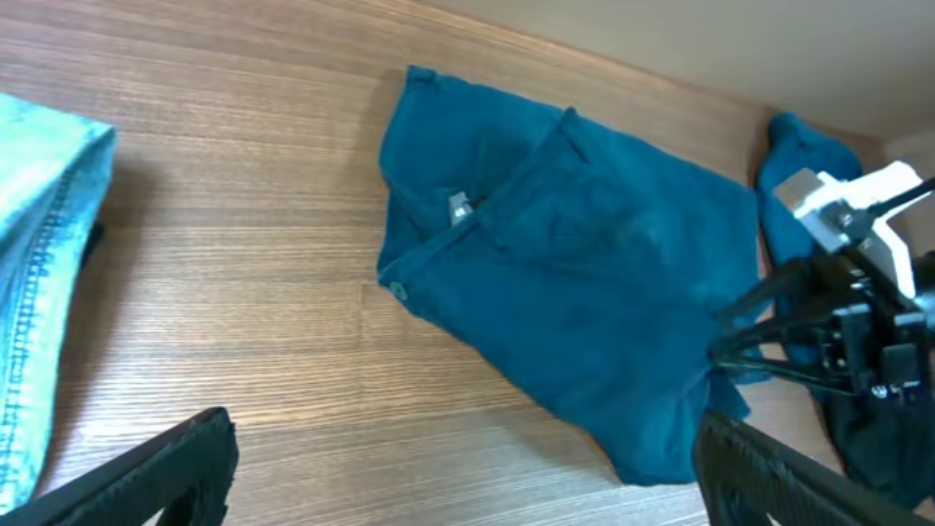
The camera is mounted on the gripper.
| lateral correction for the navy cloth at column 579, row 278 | Right |
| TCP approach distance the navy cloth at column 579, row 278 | 12.1 inches |
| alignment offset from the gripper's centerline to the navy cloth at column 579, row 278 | Right: 3.9 inches; down: 5.0 inches |
